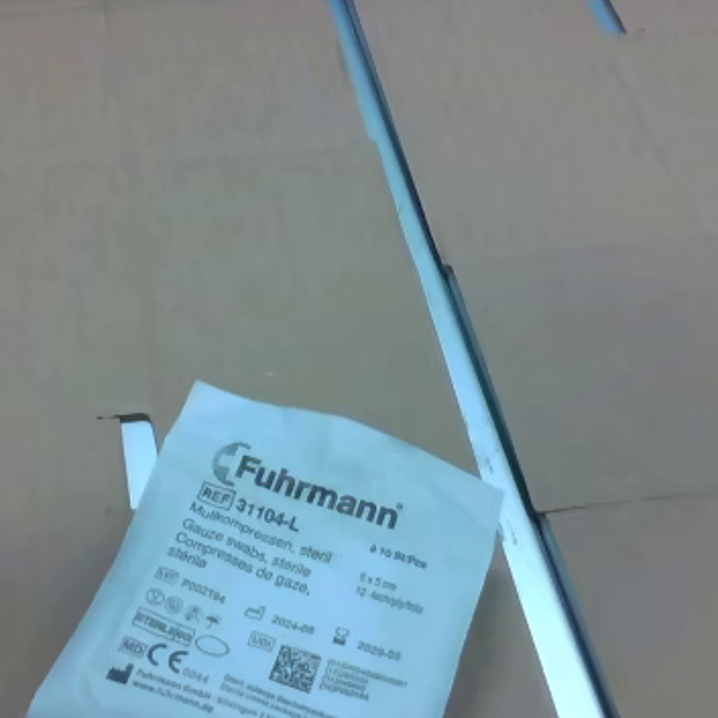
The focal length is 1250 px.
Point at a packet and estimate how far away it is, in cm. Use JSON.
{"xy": [257, 668], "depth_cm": 24.0}
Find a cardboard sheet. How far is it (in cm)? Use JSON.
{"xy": [129, 155], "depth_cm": 36.7}
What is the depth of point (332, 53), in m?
0.399
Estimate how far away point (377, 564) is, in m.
0.255
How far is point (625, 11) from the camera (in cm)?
41.8
